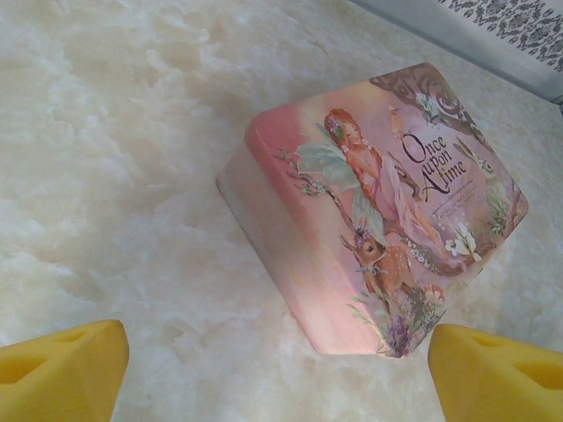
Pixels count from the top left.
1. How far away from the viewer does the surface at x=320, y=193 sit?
8.7in
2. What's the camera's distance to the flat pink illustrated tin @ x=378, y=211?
9.4in
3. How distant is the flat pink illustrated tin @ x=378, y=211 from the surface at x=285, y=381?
5.6in
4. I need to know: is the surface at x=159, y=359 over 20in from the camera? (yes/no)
No
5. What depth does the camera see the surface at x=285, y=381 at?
10.1in
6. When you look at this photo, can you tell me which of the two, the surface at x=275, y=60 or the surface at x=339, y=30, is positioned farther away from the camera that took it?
The surface at x=339, y=30
